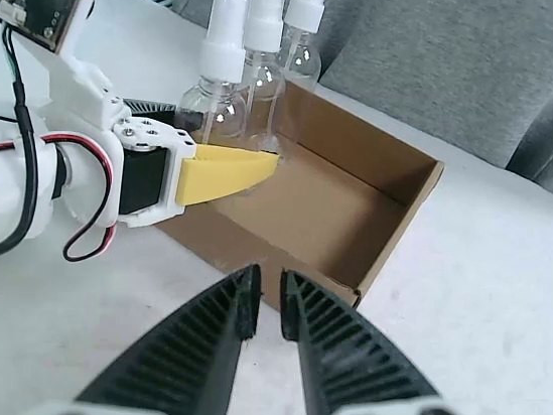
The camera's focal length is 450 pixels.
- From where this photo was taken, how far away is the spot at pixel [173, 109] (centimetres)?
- 27.6 centimetres
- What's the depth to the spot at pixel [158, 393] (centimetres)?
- 8.4 centimetres
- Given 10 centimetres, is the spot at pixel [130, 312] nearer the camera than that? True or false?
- False
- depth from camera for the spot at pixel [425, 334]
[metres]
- 0.294 metres
